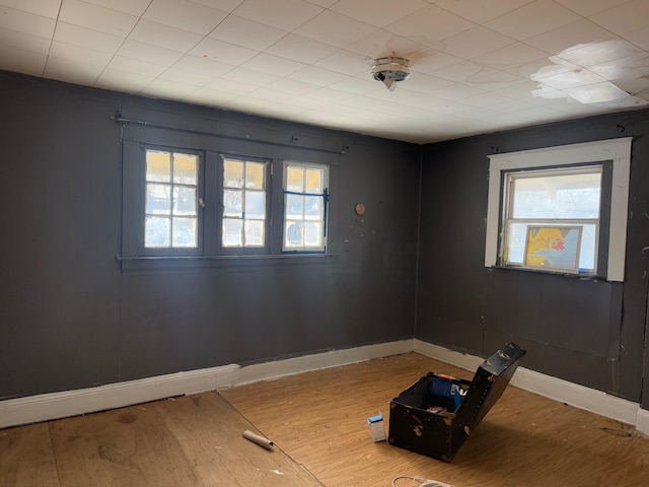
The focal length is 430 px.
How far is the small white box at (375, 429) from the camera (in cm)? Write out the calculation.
Edges: (374, 415), (380, 442)
True span ≈ 18.4 cm
Span in the image = √((380 - 374)² + (442 - 415)²) = 28 px
Distance from the camera = focal length · true span / span in the image = 430 · 18.4 / 28 = 282.6 cm
